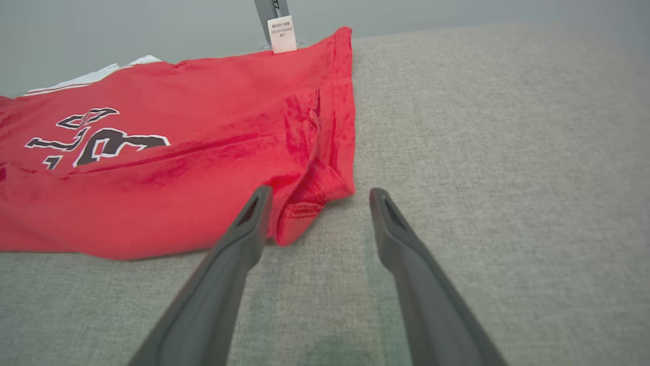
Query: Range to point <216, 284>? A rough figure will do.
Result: Depth: 6 cm.
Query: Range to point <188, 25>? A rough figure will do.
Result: Depth: 53 cm.
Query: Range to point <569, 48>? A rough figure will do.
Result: Depth: 21 cm.
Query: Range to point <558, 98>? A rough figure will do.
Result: Depth: 17 cm.
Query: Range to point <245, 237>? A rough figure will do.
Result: Depth: 8 cm.
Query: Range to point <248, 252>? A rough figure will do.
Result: Depth: 8 cm.
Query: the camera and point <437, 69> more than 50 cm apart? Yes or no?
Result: No.
